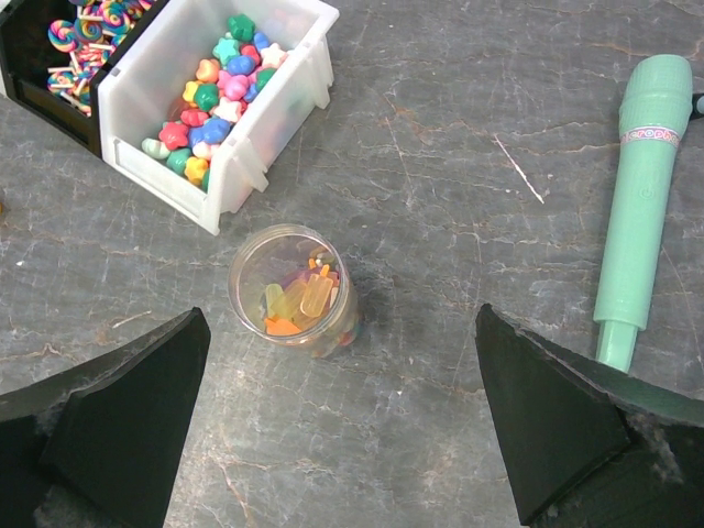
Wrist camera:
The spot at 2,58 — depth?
15.2 inches
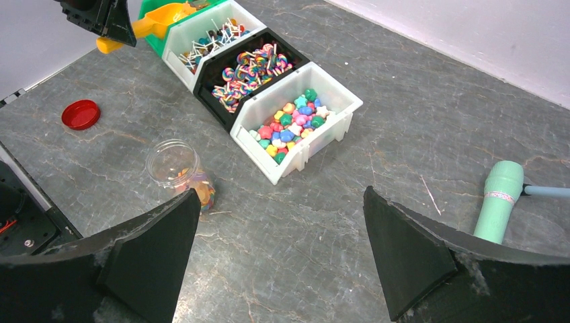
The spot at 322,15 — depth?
26.7 inches
